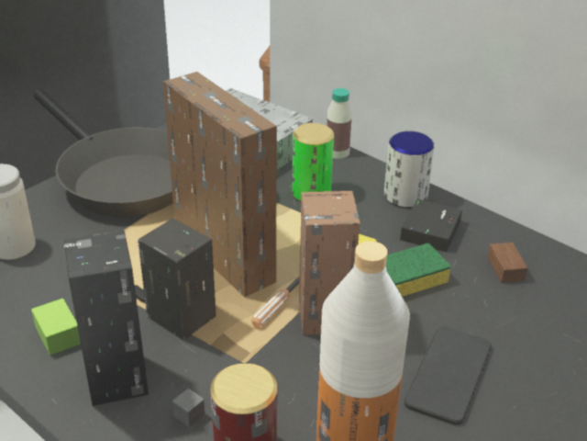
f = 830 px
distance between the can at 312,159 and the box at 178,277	1.2 ft
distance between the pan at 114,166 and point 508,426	2.7 ft
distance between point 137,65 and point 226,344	2.8 ft
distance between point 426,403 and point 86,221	2.1 ft
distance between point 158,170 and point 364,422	2.4 ft
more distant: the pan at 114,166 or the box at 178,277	the pan
